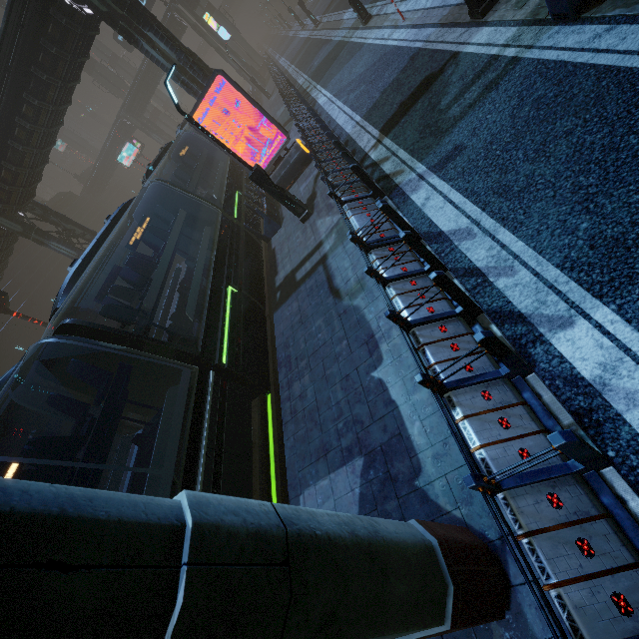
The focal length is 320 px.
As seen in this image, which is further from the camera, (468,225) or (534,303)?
(468,225)

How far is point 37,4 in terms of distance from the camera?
1358 cm

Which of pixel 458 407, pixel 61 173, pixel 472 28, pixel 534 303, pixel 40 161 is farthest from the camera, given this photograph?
pixel 61 173

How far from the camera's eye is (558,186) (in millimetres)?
5004

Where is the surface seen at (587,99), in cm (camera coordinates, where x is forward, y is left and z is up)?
(530, -444, 365)

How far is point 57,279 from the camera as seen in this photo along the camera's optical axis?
34094 millimetres

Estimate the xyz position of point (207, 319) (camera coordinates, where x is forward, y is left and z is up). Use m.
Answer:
(8.34, 2.93, 0.01)

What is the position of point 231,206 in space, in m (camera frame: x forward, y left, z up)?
(14.45, 4.00, 5.13)

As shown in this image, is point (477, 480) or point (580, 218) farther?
point (580, 218)

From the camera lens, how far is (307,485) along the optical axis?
20.3 feet

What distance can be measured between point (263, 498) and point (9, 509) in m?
7.12

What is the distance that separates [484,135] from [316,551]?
797cm

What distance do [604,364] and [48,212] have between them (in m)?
29.4

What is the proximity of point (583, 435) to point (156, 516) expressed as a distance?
4.15 m

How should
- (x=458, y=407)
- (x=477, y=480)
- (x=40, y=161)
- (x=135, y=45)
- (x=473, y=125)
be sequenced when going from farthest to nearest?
(x=40, y=161)
(x=135, y=45)
(x=473, y=125)
(x=458, y=407)
(x=477, y=480)

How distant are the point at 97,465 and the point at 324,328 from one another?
16.8 feet

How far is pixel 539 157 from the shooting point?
5.50m

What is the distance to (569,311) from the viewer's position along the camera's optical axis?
4133 mm

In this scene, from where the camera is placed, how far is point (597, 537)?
281 cm

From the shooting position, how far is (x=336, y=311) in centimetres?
796

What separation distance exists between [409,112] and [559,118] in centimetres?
515

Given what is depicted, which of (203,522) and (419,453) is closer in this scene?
(203,522)

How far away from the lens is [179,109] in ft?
30.2
